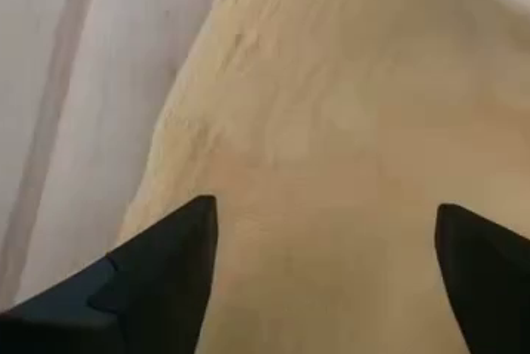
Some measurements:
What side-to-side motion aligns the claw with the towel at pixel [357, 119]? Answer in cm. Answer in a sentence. The left/right displacement of the towel at pixel [357, 119] relative to the tool tip is 1.5 cm to the right.
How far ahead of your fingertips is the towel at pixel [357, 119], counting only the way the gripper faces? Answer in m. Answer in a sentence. In the pointing direction, the distance still to close between the jaws and the towel at pixel [357, 119] is 0.063 m.
